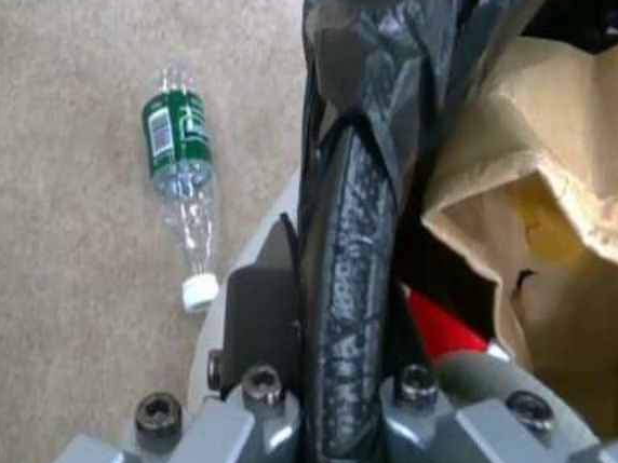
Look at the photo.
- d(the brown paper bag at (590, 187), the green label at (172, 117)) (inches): 15.6
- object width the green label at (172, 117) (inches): 2.2
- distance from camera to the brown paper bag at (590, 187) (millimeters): 125
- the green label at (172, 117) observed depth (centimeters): 47.9
